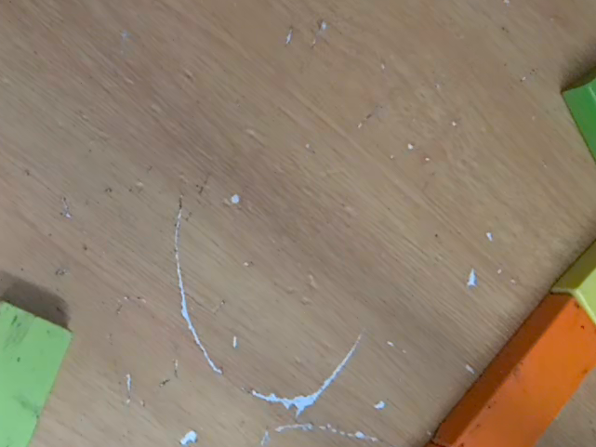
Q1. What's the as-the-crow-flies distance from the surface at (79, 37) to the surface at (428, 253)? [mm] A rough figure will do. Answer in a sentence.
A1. I get 180 millimetres.

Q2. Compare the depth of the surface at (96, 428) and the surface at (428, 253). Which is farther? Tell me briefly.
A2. The surface at (428, 253), by depth.

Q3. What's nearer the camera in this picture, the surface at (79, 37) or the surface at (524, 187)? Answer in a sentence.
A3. That would be the surface at (79, 37).

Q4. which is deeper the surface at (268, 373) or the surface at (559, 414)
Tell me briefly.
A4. Probably the surface at (559, 414).

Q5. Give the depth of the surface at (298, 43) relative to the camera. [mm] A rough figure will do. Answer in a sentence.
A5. The surface at (298, 43) sits about 288 millimetres away.

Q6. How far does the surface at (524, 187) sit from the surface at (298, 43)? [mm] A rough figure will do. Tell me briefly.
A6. Around 130 millimetres.

